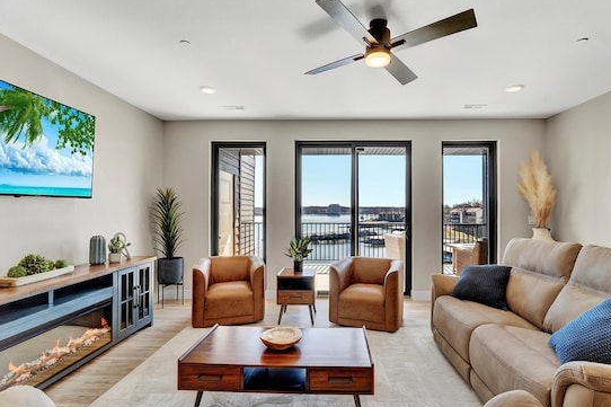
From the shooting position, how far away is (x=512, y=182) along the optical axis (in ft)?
15.0

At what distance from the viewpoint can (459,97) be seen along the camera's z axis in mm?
3762

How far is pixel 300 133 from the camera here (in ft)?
16.0

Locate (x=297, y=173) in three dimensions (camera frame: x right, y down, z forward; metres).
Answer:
(-0.11, -0.45, 4.94)

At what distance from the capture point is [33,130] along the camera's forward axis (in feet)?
9.16

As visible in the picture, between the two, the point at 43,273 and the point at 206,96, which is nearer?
the point at 43,273

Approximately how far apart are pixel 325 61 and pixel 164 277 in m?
3.35

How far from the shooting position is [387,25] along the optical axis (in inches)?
91.4

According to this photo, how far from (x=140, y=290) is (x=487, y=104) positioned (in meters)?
4.57

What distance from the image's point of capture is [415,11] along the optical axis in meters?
2.16

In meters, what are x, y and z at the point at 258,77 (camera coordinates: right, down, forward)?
(-0.45, -1.23, 3.32)

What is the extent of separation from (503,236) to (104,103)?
5.35 m

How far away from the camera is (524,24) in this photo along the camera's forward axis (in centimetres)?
226

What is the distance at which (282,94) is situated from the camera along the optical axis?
12.4 feet

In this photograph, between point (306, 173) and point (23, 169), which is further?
point (306, 173)

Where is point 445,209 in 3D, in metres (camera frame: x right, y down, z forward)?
(2.11, 0.09, 4.81)

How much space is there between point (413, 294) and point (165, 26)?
4264mm

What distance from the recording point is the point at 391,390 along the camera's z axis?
2.27m

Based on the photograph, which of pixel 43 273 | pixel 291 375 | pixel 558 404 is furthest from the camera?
pixel 43 273

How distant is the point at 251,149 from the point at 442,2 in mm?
3499

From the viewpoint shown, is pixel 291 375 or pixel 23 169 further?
pixel 23 169

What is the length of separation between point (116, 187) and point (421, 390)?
3.83 m

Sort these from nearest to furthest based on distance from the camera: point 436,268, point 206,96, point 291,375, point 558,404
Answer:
1. point 558,404
2. point 291,375
3. point 206,96
4. point 436,268
